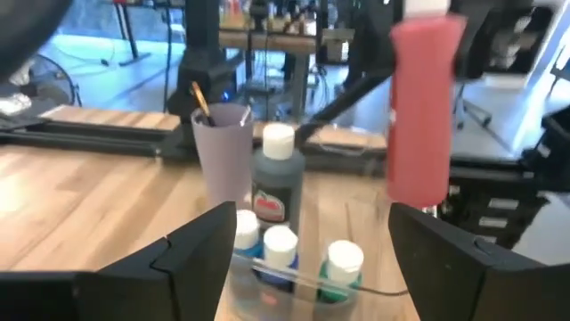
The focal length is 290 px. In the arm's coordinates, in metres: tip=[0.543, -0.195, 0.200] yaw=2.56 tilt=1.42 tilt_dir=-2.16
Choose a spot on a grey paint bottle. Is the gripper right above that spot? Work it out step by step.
Grey paint bottle: at (278, 170)
Where the gripper would land: below the picture
Gap right in the picture: about -0.015 m
Gap up in the picture: about 0.122 m
Picture right, in the arm's axes = (cos(yaw), sin(yaw)) = (cos(2.56), sin(2.56)) = (-0.836, 0.549)
Picture up, in the arm's axes = (-sin(yaw), cos(yaw)) = (-0.549, -0.836)
Move = gap right * picture right + gap up * picture up = -0.015 * (-0.836, 0.549) + 0.122 * (-0.549, -0.836) = (-0.054, -0.110) m
Target = tip + move = (0.543, -0.195) + (-0.054, -0.110) = (0.489, -0.305) m
Length of the move = sqrt((-0.054)^2 + (-0.110)^2) = 0.123 m
Lined up (within 0.02 m)? 0.123 >= 0.02, so no
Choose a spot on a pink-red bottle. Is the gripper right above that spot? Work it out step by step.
Pink-red bottle: at (426, 36)
Where the gripper would land: below the picture
Gap right in the picture: about 0.072 m
Gap up in the picture: about 0.104 m
Picture right, in the arm's axes = (cos(yaw), sin(yaw)) = (cos(2.56), sin(2.56)) = (-0.836, 0.549)
Picture up, in the arm's axes = (-sin(yaw), cos(yaw)) = (-0.549, -0.836)
Move = gap right * picture right + gap up * picture up = 0.072 * (-0.836, 0.549) + 0.104 * (-0.549, -0.836) = (-0.117, -0.047) m
Target = tip + move = (0.543, -0.195) + (-0.117, -0.047) = (0.426, -0.242) m
Length of the move = sqrt((-0.117)^2 + (-0.047)^2) = 0.126 m
Lined up (within 0.02 m)? 0.126 >= 0.02, so no
